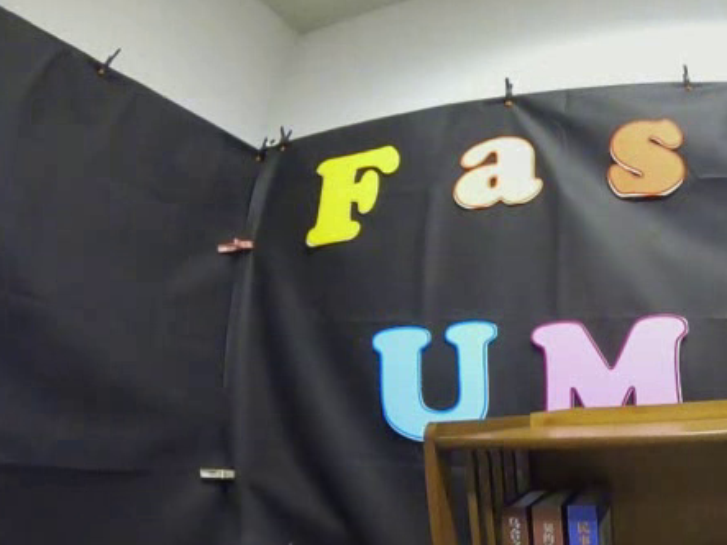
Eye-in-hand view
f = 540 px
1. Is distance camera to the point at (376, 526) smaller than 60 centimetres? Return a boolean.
false
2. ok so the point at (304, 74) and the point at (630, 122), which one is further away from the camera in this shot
point at (304, 74)
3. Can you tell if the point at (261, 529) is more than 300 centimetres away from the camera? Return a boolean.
false
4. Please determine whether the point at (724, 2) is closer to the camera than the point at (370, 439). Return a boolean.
false
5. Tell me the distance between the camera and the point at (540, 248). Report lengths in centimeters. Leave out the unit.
128
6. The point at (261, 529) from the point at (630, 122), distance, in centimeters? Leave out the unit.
162
